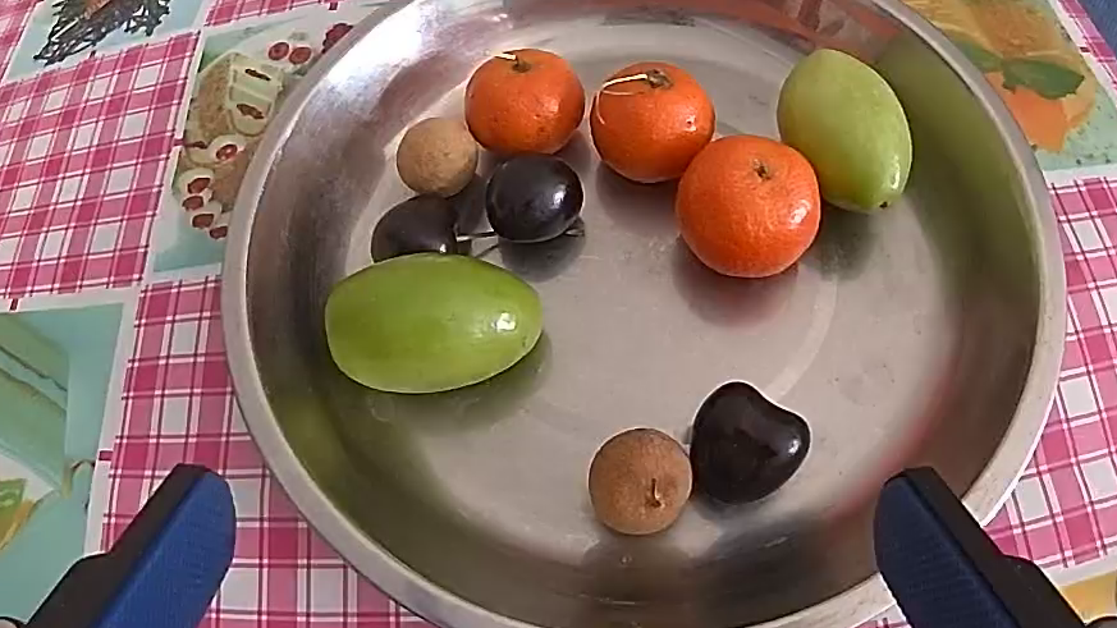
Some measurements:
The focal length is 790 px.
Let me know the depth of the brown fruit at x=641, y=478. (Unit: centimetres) 17.6
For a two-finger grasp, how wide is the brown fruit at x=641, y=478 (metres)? 0.024
